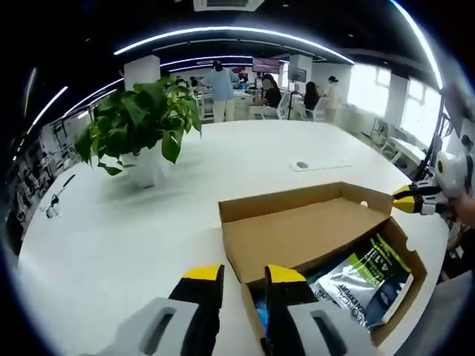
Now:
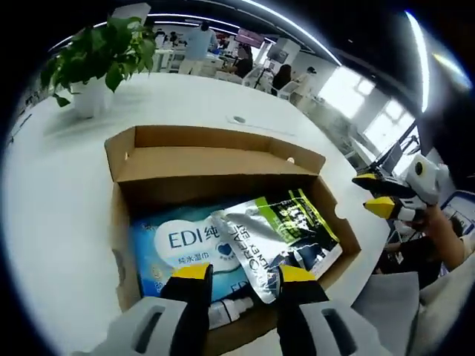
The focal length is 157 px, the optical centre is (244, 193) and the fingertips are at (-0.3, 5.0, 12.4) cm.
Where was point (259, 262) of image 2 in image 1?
[358, 309]
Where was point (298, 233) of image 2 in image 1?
[382, 276]
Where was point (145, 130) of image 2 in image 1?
[230, 206]
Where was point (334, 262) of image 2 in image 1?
[408, 291]
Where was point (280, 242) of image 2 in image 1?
[370, 288]
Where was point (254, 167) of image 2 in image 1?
[342, 228]
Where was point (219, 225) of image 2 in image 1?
[326, 288]
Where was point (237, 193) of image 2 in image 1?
[335, 257]
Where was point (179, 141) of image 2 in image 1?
[262, 210]
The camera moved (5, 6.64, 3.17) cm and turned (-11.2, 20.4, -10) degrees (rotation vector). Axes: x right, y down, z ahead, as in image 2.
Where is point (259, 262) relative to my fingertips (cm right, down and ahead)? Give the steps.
Match in image 1: (358, 309)
Lens distortion: too large to triangulate
Depth ≈ 14.9 cm
Right of the camera ≈ 1.5 cm
Down from the camera ≈ 7.1 cm
Offset = (right, down, depth) − fingertips = (1.5, 7.1, 14.9) − (-0.3, 5.0, 12.4) = (1.8, 2.1, 2.5) cm
If I closed now, would that point be between the fingertips? no
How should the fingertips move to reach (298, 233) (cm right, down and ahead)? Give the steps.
Match in image 1: (382, 276)
Lens distortion: too large to triangulate
Depth ≈ 19.1 cm
Right of the camera ≈ 7.0 cm
Down from the camera ≈ 5.3 cm
Offset = (right, down, depth) − fingertips = (7.0, 5.3, 19.1) − (-0.3, 5.0, 12.4) = (7.3, 0.3, 6.7) cm
If I closed now, would that point be between the fingertips? no
